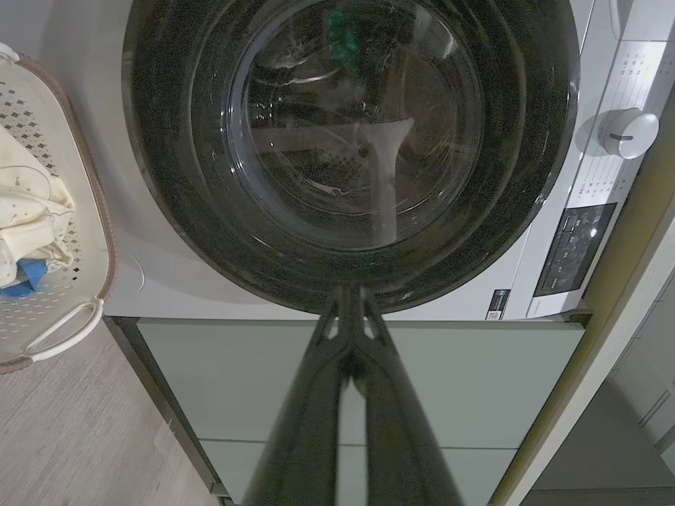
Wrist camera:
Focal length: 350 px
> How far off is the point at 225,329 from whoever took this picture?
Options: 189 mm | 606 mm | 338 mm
606 mm
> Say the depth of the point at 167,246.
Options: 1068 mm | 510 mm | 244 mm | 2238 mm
510 mm
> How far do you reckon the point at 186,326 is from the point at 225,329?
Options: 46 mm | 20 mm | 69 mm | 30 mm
69 mm
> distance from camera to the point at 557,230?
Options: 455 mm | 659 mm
455 mm
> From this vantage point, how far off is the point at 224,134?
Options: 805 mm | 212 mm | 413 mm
413 mm
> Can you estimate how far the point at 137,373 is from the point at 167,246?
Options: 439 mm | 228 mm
439 mm
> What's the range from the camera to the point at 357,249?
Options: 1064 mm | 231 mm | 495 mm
495 mm
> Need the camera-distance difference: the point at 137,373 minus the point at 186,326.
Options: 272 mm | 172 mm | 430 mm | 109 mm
172 mm
